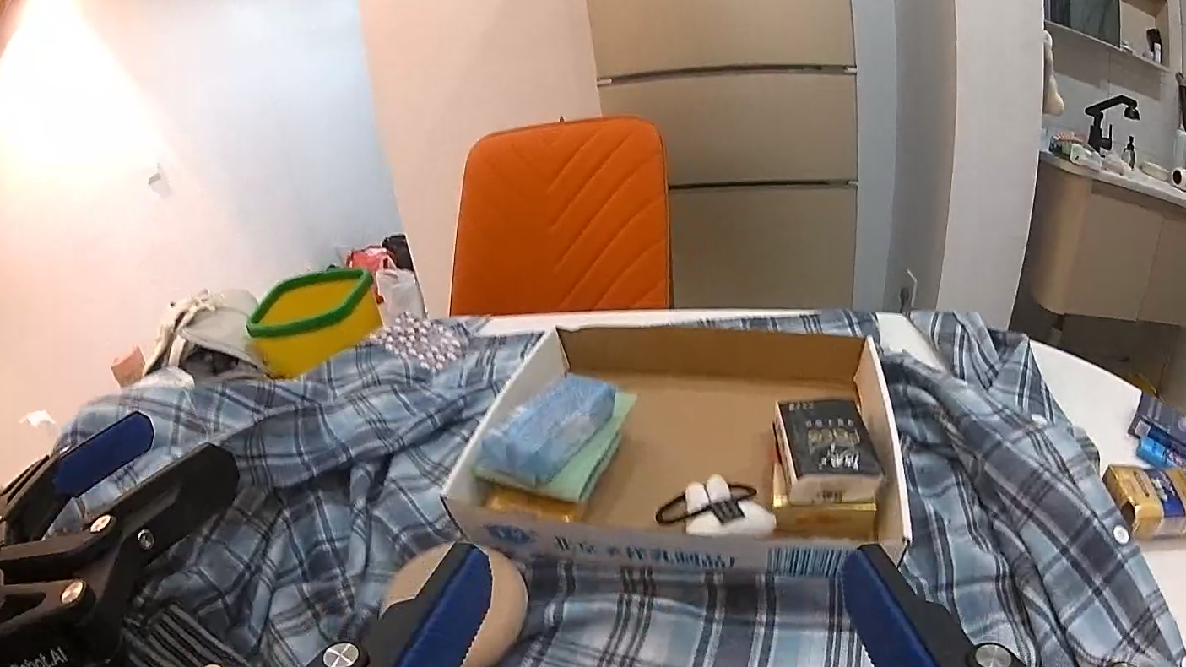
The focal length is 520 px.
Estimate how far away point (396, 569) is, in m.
0.269
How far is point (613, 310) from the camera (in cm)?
68.8
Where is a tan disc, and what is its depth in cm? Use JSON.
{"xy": [500, 626], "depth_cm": 22.1}
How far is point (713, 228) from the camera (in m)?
1.060
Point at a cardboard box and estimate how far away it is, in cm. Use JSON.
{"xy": [707, 389], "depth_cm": 38.2}
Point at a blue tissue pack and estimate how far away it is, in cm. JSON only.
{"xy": [538, 438], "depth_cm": 26.6}
